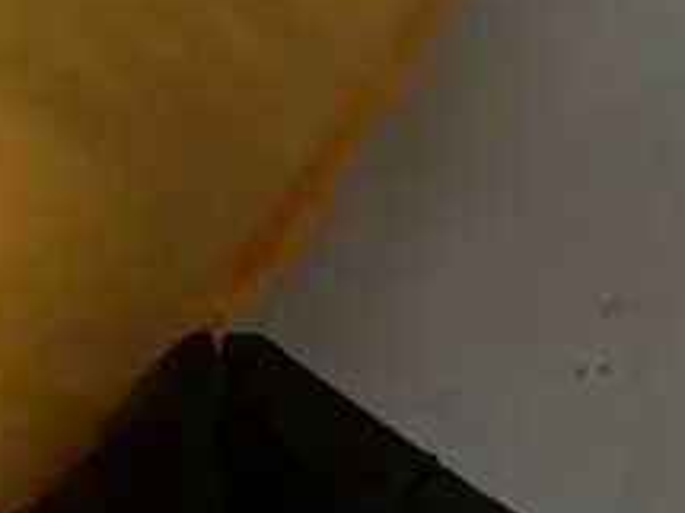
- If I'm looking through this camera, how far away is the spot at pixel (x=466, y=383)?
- 12.2 cm
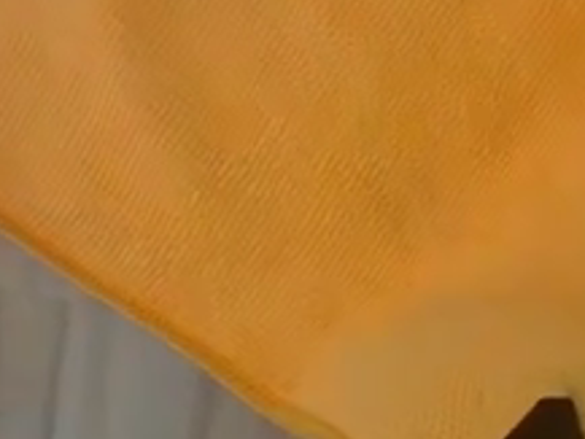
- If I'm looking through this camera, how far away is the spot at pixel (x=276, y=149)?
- 22.4 cm
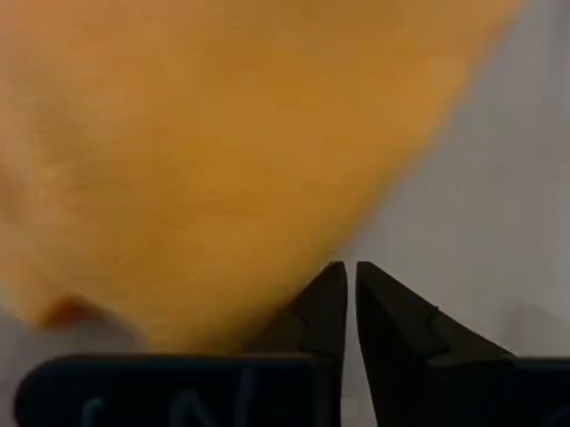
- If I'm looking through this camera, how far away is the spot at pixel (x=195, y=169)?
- 11.6 cm
